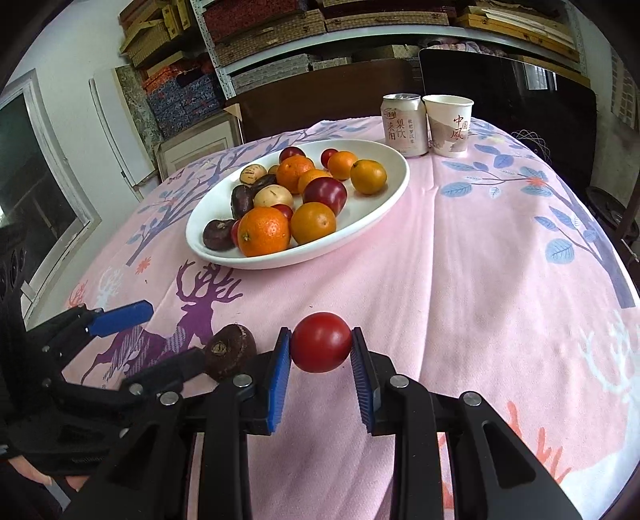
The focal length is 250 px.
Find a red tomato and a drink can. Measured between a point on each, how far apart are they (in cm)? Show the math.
Red tomato: at (321, 340), depth: about 10.7 cm
Drink can: at (403, 111), depth: about 25.8 cm
Gap across the image: about 26.3 cm
Depth gap = 25.8 - 10.7 = 15.1 cm
Total distance = sqrt(gap across the image^2 + depth gap^2) = sqrt(26.3^2 + 15.1^2) = 30.3 cm
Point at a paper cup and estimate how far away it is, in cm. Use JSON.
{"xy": [447, 113], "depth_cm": 23.4}
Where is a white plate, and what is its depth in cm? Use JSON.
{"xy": [361, 208], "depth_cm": 23.6}
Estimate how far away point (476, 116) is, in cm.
70.4
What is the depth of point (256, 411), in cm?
6.7
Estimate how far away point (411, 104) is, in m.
0.252
